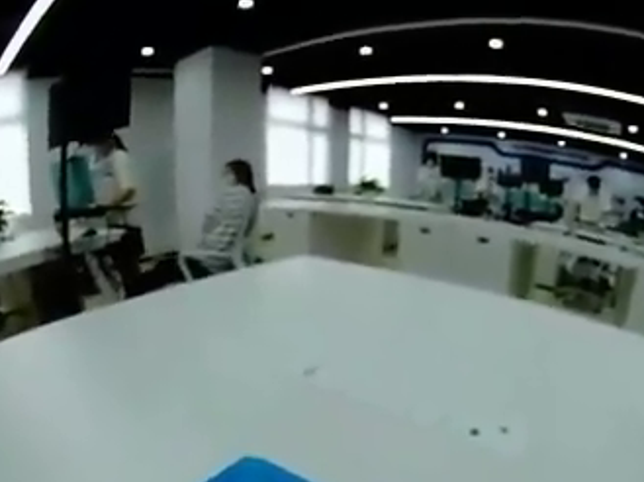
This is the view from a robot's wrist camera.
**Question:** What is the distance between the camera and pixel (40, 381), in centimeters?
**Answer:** Roughly 41.4 cm.

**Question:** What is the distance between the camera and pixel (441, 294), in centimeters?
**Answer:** Roughly 82.6 cm.

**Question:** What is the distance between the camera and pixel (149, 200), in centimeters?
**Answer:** Roughly 482.9 cm.

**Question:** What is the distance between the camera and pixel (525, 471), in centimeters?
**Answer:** Roughly 28.2 cm.

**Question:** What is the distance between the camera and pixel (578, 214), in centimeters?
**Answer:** Roughly 451.1 cm.

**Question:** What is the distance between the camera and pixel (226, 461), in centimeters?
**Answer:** Roughly 29.6 cm.

